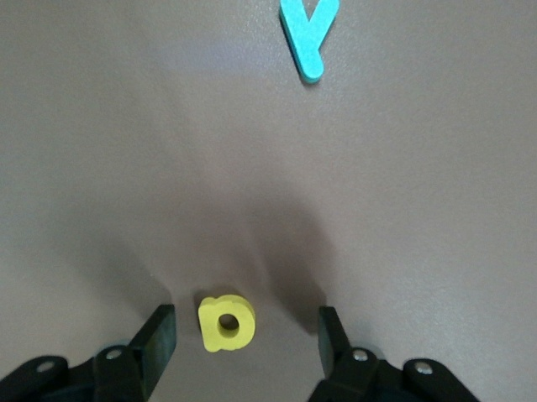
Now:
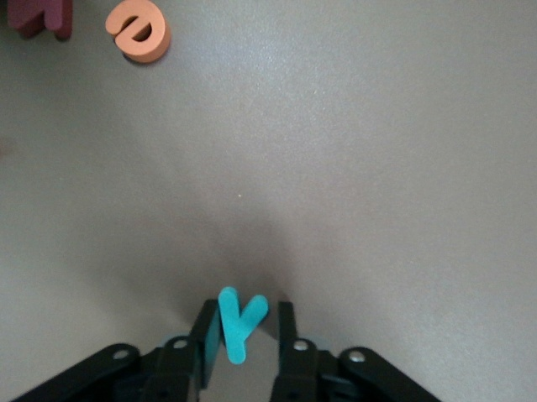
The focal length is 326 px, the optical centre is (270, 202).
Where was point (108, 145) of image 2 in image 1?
out of view
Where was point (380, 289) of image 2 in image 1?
[482, 22]
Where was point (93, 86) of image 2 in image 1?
out of view
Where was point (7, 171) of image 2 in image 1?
out of view
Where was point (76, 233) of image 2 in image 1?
out of view
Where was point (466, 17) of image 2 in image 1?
out of view
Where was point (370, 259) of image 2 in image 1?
out of view
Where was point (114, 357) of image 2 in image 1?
on the gripper
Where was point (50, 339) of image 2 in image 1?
[99, 38]
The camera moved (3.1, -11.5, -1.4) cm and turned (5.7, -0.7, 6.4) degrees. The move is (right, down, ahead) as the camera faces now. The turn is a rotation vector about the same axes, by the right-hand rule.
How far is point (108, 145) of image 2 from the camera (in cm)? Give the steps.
In image 1: out of view, so can't triangulate
Depth by eye ≈ 15.5 cm
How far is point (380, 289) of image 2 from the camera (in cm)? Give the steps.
In image 1: (482, 22)
Lens distortion: small
Without the rotation = (482, 22) rotated by (-5.7, 0.7, -6.4) degrees = (458, 40)
Disparity in y = 40 − 289 = -249 px
Pixels from centre = 40 − 202 = -162 px
Depth = (focal length × move down − pixels from centre × move ahead) / disparity = (326 × (-11.5) − (-162) × (-1.4)) / (-249) = (-3749 − 226.8) / (-249) = -3975.8 / (-249) = 16.0 cm
